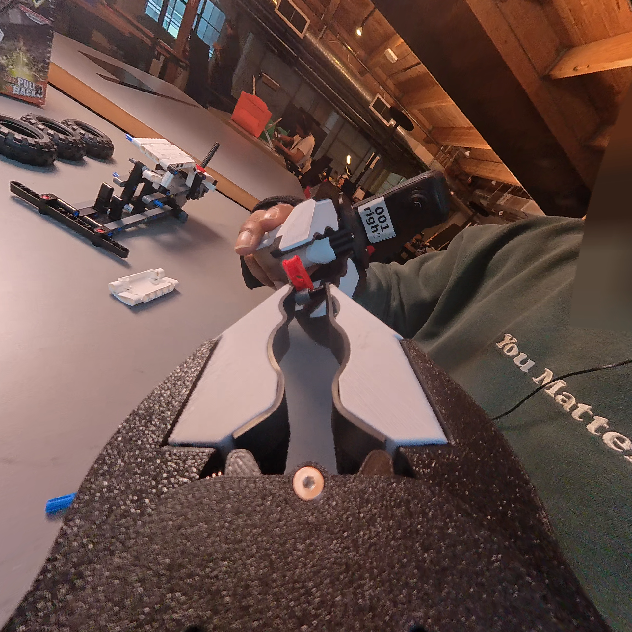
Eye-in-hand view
Point column 195, row 186 appears at a camera distance of 35.4 cm.
The grey table seen at column 68, row 342 appears at a camera distance of 17.0 cm.
Point column 282, row 366 appears at a camera distance of 28.1 cm.
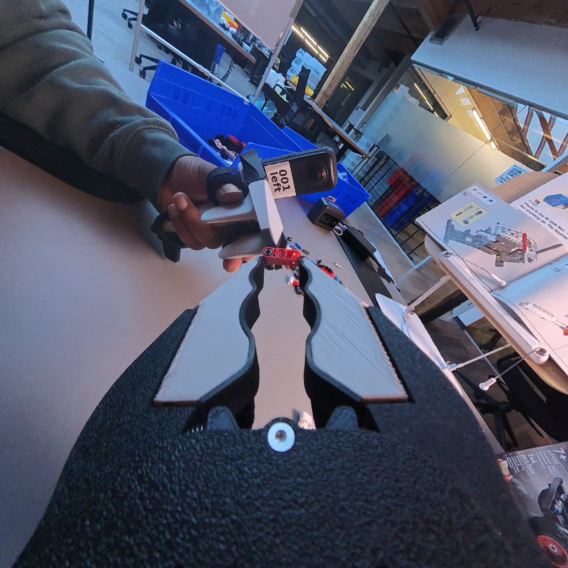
The grey table seen at column 77, row 292 appears at a camera distance of 19.9 cm.
Point column 393, row 240 appears at a camera distance of 456.3 cm.
The open instruction booklet seen at column 492, row 227 appears at a camera distance of 42.2 cm.
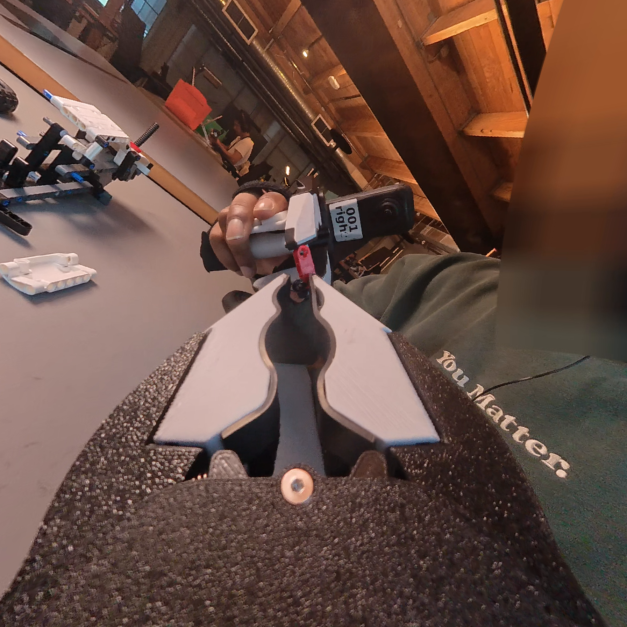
Point column 515, row 382 appears at a camera distance of 25.2 cm.
Point column 177, row 294 appears at a camera distance of 31.0 cm.
Point column 160, row 315 appears at a camera distance of 26.3 cm.
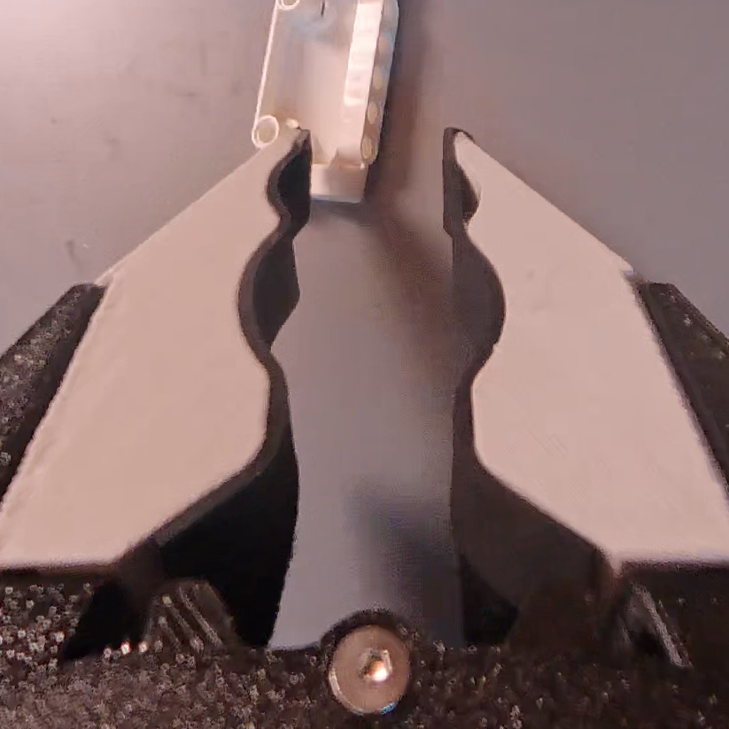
The white panel seen at column 328, row 73 appears at a camera distance of 15.4 cm.
Point column 95, row 66 appears at a camera distance of 16.9 cm.
Point column 143, row 58 appears at a camera distance of 16.6 cm.
